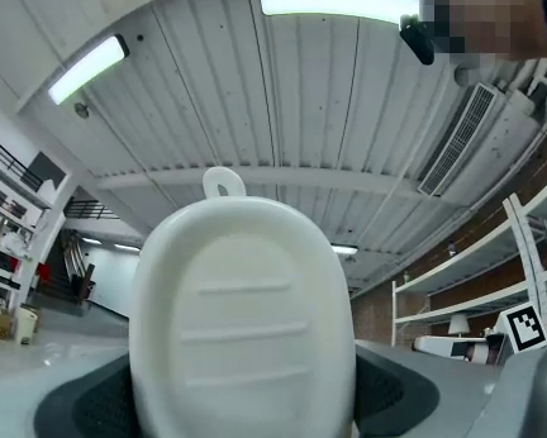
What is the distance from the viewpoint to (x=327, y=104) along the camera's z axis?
5.208 ft

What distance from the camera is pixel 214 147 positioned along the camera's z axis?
2122mm

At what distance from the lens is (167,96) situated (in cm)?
157.7

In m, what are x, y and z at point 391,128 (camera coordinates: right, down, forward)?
(1.104, -0.860, 1.634)

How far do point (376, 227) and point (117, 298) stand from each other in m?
6.609

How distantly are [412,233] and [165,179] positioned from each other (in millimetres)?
3937

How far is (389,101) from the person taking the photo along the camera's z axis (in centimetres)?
143.7

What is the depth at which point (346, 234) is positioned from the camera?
10.922 feet

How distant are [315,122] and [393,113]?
69.2 centimetres

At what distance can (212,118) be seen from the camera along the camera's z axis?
1.800 meters

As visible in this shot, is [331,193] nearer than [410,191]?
No

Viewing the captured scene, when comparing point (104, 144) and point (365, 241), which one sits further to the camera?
point (365, 241)

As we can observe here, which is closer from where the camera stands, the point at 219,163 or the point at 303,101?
the point at 303,101

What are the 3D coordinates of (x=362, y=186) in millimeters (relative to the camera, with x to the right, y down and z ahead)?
(982, -370, 2077)

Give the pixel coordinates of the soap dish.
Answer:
[243,351]

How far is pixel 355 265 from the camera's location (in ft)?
14.529

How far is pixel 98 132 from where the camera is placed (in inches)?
73.00

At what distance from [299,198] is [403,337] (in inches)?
106.19
